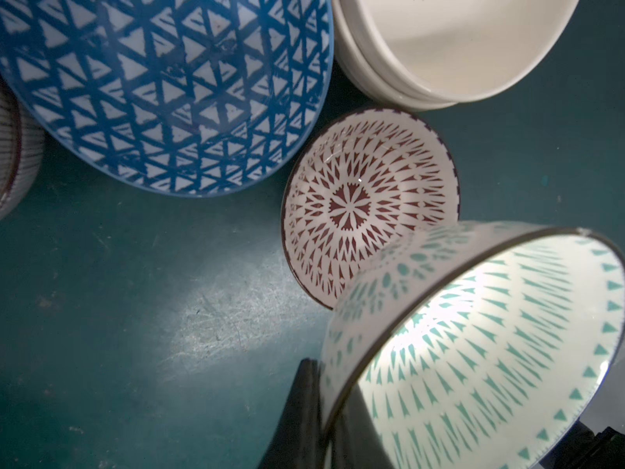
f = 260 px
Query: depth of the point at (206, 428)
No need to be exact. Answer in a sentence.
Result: The camera is separated from the point at (206, 428) by 22 cm.
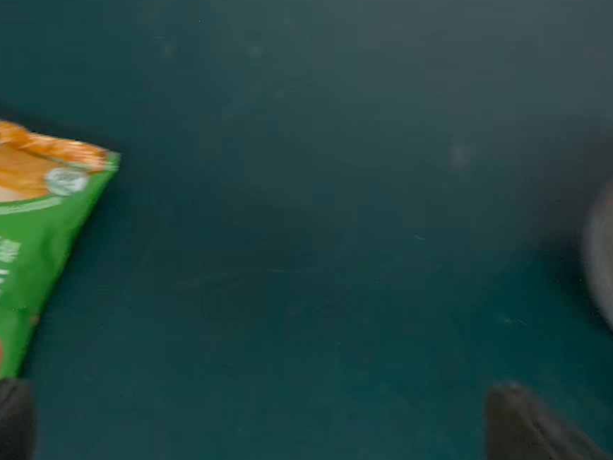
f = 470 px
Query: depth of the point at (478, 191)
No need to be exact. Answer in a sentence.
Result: The camera is separated from the point at (478, 191) by 31 cm.
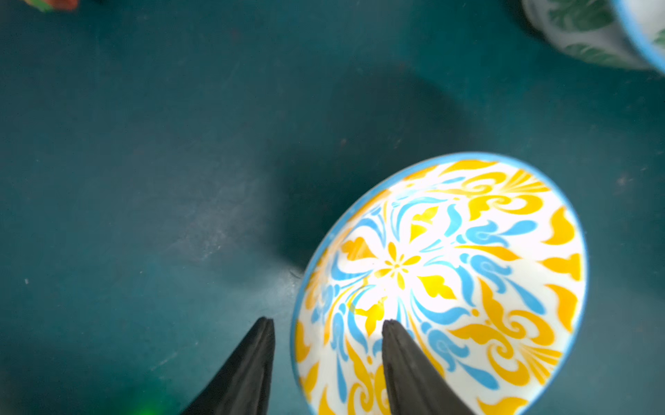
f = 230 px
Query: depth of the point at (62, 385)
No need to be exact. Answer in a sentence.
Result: The camera is separated from the point at (62, 385) by 12 cm.
